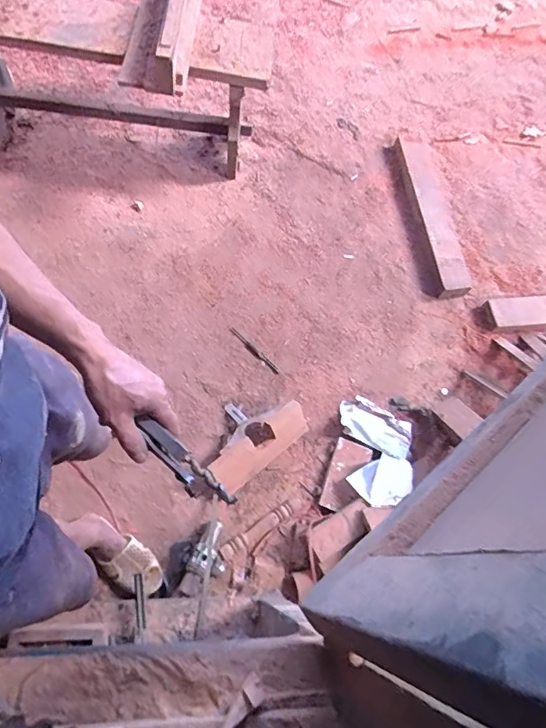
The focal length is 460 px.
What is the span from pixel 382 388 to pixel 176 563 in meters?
0.76

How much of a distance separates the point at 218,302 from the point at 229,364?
0.22 meters

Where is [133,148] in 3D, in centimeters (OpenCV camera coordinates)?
(-51.1, -79.1, 165.1)

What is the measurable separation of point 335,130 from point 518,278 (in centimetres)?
86.8

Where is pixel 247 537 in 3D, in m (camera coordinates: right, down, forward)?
(-0.068, 0.457, 1.233)

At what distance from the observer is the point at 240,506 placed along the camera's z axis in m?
1.26

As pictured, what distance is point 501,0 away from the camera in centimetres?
203.5

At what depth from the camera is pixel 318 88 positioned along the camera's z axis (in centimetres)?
186.1

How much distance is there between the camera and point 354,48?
6.376 ft

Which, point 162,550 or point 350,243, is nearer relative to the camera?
point 162,550

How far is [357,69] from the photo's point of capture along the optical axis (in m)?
1.91

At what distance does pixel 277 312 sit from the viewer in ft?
4.93

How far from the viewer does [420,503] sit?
520 mm

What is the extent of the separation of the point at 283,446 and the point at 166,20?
3.757 ft

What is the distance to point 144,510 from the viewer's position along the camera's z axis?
47.68 inches

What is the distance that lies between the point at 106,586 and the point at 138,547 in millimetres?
111

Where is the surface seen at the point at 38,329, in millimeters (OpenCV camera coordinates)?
(-245, -36, 472)

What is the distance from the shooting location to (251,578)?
1.18 metres

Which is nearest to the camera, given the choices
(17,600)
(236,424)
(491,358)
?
(17,600)

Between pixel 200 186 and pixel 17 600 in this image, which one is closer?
pixel 17 600

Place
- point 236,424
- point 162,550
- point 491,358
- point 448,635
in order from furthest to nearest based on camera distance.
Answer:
1. point 491,358
2. point 236,424
3. point 162,550
4. point 448,635

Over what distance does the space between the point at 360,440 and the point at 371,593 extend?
955mm

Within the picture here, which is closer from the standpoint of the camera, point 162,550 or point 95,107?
point 162,550
